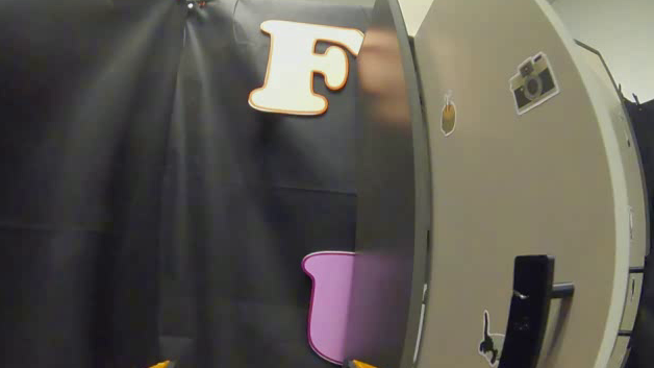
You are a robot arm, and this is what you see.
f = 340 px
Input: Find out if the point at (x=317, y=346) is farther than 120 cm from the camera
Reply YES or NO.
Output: NO
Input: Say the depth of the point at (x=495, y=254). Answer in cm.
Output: around 24.0 cm
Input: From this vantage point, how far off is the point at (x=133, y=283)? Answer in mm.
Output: around 440 mm
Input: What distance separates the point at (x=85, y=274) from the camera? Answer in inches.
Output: around 11.9 in
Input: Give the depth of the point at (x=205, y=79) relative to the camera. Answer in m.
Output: around 0.718 m
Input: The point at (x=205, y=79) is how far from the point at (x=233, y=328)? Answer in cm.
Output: around 64.9 cm
